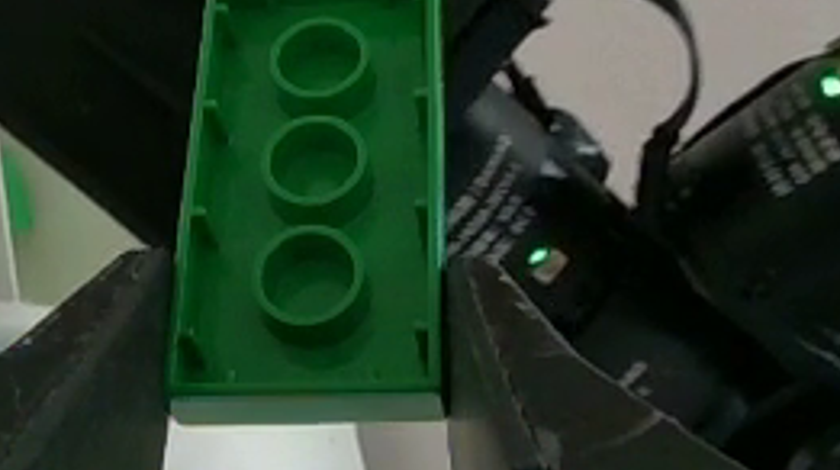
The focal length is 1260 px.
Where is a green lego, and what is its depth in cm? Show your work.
Location: (310, 236)
Opposite edges: (185, 189), (442, 189)
Size in pixels = 442 - 185 = 257 px
Real size ≈ 3.0 cm
Depth = focal length × real size / size in pixels = 1260 × 3.0 / 257 = 14.7 cm
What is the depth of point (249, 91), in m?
0.159
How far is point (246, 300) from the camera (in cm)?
14.2
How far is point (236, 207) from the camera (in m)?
0.150
